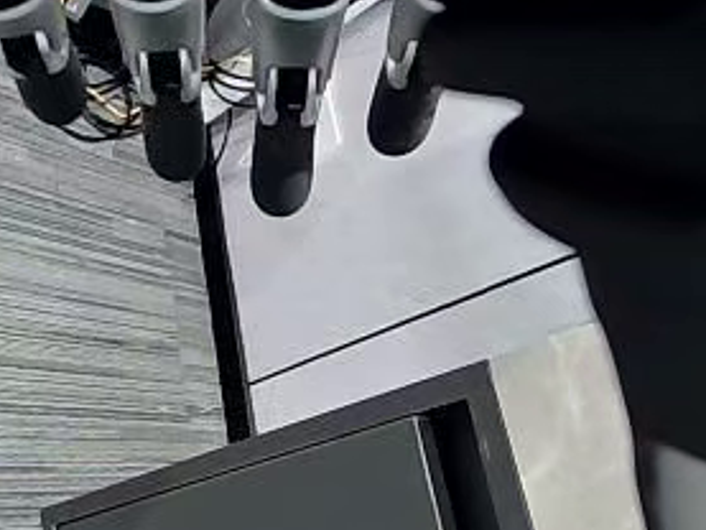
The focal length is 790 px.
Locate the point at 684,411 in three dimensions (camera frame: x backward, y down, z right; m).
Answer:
(-0.081, 0.014, 0.032)

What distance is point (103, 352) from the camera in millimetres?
972

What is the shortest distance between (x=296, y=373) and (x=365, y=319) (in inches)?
4.74

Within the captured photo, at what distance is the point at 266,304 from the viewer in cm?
108.2

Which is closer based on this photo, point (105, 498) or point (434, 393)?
point (434, 393)

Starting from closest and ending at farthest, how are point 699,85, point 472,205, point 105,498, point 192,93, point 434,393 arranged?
1. point 699,85
2. point 192,93
3. point 434,393
4. point 105,498
5. point 472,205

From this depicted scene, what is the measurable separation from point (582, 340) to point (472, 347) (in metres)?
0.525

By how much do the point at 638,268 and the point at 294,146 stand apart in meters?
0.090

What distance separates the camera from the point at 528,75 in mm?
70

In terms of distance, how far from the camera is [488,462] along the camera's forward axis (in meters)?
0.397

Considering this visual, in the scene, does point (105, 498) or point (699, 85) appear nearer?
point (699, 85)

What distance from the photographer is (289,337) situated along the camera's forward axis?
1.052m

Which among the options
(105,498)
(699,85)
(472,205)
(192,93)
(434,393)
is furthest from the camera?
(472,205)

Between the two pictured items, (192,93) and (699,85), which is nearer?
(699,85)

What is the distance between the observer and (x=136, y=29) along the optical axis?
0.139 meters

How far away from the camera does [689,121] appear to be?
6.4 cm

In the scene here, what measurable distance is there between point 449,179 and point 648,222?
904 mm

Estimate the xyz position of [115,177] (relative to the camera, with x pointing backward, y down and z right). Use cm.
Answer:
(-110.0, -12.5, -33.7)

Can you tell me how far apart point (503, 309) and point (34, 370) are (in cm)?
53.5

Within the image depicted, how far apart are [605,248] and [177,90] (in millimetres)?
103

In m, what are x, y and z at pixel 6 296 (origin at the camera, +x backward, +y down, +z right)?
(-0.880, 0.037, -0.401)

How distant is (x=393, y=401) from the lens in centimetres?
43.5

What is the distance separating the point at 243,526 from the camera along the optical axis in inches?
18.58
